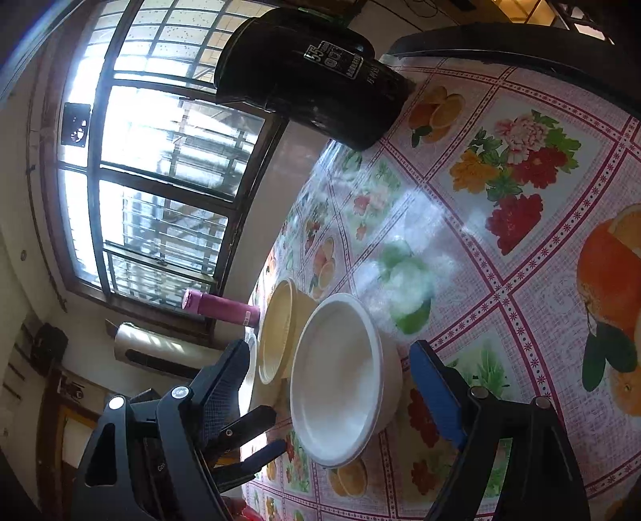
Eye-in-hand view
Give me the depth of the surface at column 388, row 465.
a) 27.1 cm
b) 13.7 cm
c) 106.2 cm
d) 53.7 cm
b) 13.7 cm
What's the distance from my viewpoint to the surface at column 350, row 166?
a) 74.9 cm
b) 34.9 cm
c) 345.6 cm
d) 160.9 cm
b) 34.9 cm
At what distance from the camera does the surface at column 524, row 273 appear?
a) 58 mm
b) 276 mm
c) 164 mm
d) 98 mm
d) 98 mm
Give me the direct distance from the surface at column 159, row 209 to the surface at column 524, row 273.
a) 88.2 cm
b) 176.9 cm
b) 176.9 cm
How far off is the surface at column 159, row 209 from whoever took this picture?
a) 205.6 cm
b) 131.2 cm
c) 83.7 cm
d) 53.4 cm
b) 131.2 cm
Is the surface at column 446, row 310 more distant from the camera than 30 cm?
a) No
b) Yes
a) No
